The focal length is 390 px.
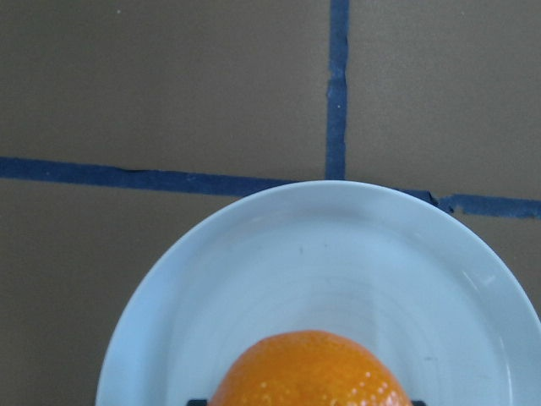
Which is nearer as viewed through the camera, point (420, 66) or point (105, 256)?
point (105, 256)

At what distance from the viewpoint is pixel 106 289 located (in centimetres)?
17.6

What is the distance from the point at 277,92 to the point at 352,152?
0.05 m

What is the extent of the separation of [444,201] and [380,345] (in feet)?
0.24

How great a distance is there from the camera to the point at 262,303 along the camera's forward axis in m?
0.17

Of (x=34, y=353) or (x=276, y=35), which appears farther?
(x=276, y=35)

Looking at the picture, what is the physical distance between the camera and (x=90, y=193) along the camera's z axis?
0.18 m

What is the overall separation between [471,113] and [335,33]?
79 mm

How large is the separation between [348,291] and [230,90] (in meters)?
0.11

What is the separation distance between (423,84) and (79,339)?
0.20 meters

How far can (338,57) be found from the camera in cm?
19.6

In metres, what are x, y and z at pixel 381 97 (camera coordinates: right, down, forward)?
(0.055, -0.052, 0.194)

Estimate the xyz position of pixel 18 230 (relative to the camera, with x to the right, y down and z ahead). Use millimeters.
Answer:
(-114, 13, 176)

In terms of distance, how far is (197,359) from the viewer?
0.17 meters

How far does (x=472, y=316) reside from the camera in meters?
0.18

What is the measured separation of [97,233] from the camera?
0.18 m

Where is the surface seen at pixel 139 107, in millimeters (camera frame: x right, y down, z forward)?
(-63, -45, 187)

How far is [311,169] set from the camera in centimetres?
18.8

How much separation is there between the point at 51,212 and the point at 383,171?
156 mm

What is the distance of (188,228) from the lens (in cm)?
18.1
